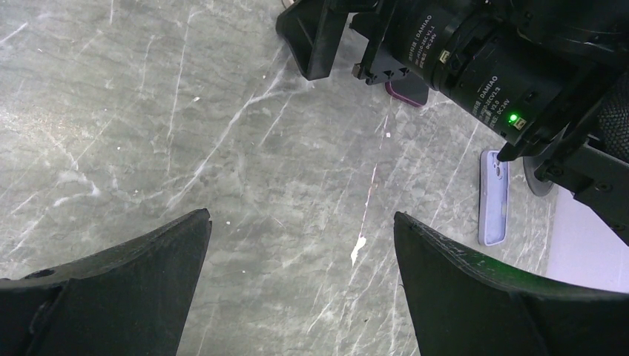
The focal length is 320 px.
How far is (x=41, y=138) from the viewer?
0.188 m

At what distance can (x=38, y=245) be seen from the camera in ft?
0.619

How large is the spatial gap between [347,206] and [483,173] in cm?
28.7

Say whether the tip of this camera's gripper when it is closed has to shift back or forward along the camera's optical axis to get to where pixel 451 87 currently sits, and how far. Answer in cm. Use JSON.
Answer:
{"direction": "forward", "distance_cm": 4.7}

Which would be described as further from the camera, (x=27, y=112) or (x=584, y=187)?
(x=27, y=112)

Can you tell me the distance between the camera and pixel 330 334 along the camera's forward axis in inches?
12.91

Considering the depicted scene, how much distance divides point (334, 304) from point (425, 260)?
0.246 m

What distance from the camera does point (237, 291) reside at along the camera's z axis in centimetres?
26.6

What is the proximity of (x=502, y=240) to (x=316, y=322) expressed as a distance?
1.265 feet

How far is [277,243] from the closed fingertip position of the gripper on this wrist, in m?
0.145

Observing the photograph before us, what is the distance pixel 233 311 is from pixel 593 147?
0.261 meters

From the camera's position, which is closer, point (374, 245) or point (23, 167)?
point (23, 167)

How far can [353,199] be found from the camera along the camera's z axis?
34.0 cm

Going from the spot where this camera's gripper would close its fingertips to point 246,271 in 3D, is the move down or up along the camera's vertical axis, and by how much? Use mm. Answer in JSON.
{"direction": "down", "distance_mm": 59}

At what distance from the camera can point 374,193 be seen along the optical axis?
0.359 meters

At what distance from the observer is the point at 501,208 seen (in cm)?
54.0

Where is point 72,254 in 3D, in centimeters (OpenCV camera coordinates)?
(-15.1, 4.7, 19.9)

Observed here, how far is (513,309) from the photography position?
60 millimetres

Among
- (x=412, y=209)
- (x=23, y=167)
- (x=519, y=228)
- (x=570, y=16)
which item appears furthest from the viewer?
(x=519, y=228)

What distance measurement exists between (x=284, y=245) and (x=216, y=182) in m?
0.085

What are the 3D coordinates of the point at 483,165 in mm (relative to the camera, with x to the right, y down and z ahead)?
(267, -22, 500)

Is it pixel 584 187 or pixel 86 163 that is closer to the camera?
pixel 584 187

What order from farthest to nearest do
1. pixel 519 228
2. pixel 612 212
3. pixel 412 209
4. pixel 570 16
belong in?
pixel 519 228
pixel 412 209
pixel 612 212
pixel 570 16

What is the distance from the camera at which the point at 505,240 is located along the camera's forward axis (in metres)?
0.565

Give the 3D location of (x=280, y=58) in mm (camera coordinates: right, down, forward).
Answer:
(-30, -107, 281)

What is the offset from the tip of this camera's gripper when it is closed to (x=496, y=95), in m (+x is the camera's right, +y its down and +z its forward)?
(0.106, -0.064, 0.025)

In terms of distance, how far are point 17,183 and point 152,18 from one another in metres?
0.134
